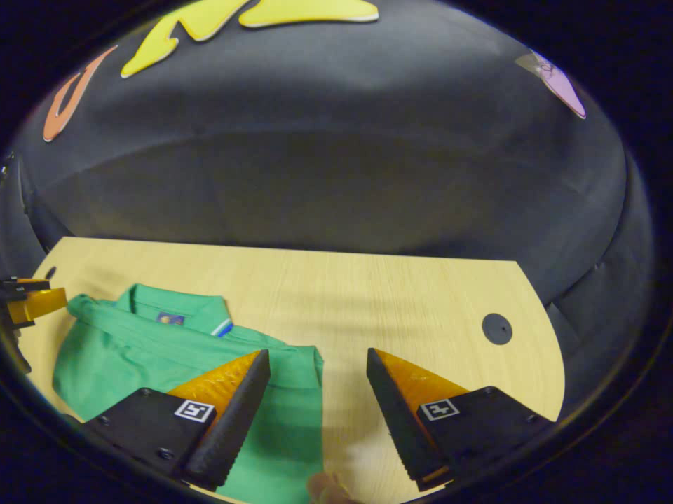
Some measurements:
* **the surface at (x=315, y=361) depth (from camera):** 7.5 in
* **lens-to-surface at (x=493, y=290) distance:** 11.3 in
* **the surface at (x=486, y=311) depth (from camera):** 10.0 in
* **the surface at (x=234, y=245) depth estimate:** 12.6 in
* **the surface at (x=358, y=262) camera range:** 12.5 in
